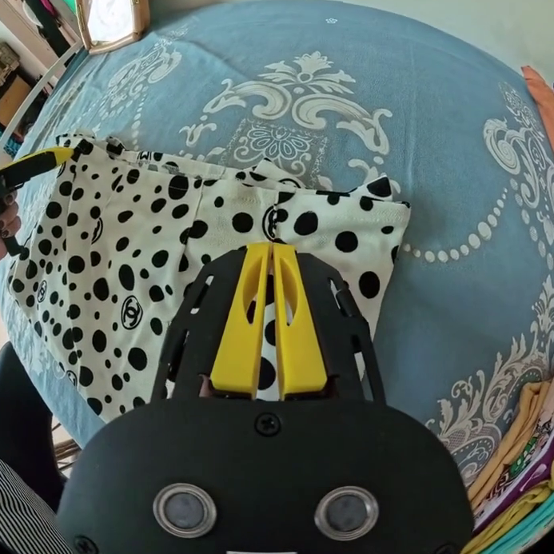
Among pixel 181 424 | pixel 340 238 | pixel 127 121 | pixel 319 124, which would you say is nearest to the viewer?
pixel 181 424

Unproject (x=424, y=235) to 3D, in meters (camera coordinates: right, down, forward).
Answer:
(0.159, -0.041, 0.208)

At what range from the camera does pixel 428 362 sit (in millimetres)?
192

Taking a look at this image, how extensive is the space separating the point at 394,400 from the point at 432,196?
225 millimetres

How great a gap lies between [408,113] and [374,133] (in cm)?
7.1

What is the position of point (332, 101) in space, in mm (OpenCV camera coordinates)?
(78, -237, 241)

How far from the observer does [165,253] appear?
0.233 m

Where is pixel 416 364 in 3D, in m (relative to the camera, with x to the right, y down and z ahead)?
(0.141, 0.091, 0.194)

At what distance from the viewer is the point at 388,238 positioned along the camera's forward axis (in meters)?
0.191

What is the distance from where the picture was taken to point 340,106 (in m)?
0.238

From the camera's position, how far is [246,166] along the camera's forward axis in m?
0.248

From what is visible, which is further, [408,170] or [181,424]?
[408,170]

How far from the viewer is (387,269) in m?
0.194

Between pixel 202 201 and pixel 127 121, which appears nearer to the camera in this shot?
pixel 202 201

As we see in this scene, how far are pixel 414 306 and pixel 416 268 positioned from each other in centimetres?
3.9

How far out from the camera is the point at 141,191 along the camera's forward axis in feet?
0.840

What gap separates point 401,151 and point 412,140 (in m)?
0.028

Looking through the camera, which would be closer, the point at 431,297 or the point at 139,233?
the point at 431,297

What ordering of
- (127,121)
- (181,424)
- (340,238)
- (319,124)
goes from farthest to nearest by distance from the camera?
(127,121) > (319,124) > (340,238) > (181,424)

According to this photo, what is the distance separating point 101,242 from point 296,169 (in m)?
0.280

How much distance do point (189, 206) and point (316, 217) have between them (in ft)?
0.475

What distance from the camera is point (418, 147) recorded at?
0.218m

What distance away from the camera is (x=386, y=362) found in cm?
19.9
